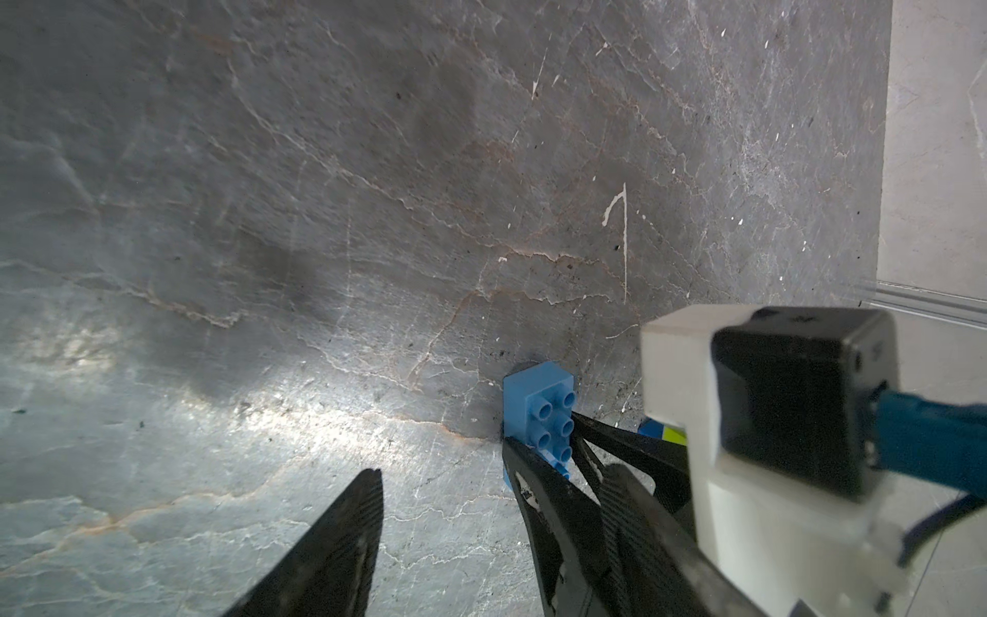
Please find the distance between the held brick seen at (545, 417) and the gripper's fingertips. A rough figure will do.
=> 8 centimeters.
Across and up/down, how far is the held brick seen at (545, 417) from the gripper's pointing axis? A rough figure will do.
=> Right by 3 centimeters; down by 4 centimeters.
